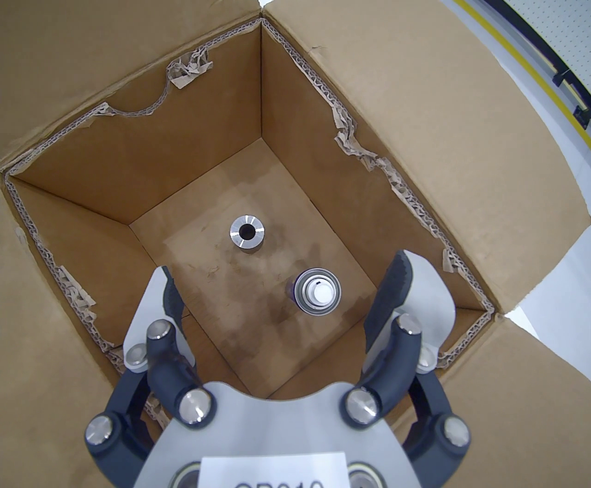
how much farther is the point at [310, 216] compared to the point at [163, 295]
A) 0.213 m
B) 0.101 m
A) 0.213 m
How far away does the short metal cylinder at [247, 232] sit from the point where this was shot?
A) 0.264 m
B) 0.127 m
A) 0.264 m
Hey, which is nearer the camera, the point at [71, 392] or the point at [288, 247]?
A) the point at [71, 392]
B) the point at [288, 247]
A) the point at [71, 392]
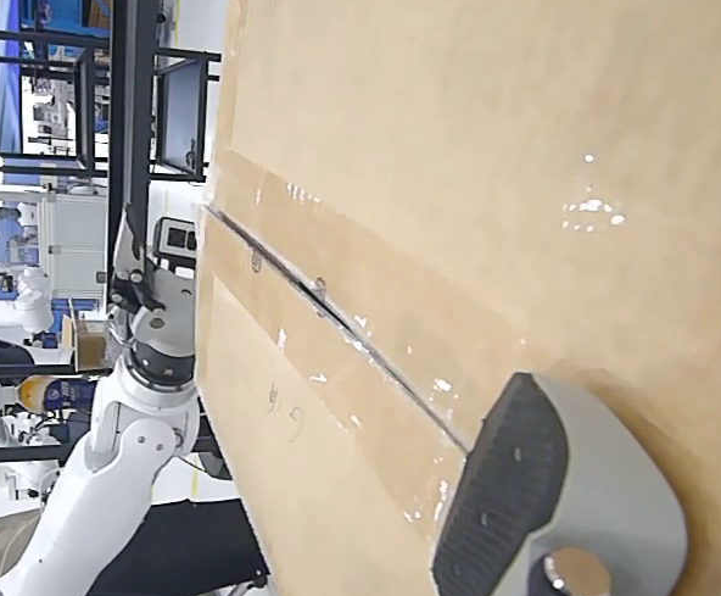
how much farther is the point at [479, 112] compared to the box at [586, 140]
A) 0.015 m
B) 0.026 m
B) 0.026 m
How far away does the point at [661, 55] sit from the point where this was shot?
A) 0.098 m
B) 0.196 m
A) 0.098 m
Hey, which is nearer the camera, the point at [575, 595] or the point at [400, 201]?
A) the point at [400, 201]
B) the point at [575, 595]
B) the point at [575, 595]
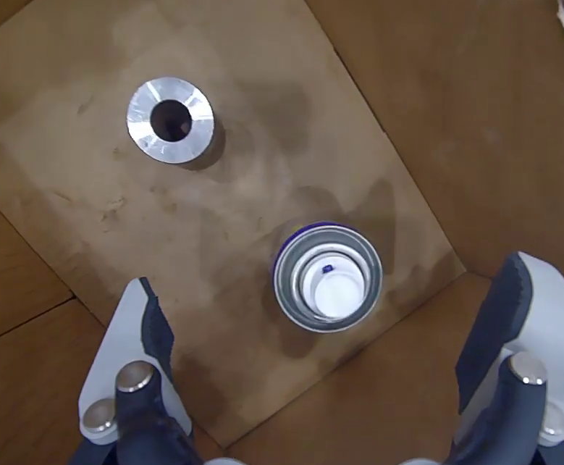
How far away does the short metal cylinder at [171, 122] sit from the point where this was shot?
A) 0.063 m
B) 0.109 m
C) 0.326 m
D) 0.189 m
D) 0.189 m
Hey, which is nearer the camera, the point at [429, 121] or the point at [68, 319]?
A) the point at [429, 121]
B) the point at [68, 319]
A) the point at [429, 121]
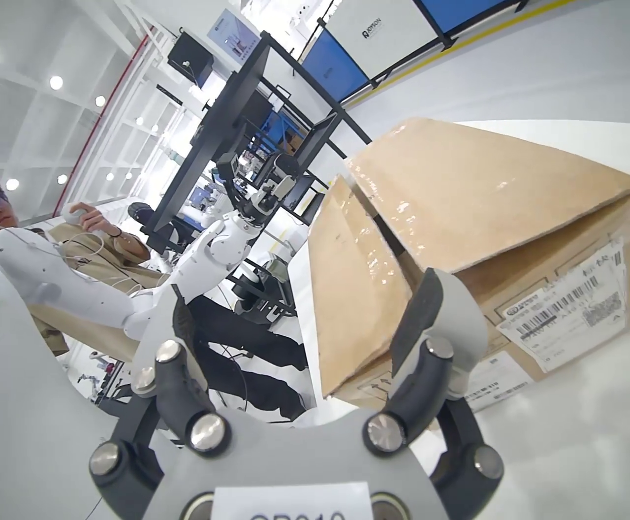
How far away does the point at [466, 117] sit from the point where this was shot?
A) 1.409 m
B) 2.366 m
A) 1.409 m
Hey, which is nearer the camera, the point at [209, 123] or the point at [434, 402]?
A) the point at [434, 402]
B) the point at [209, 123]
A) the point at [434, 402]
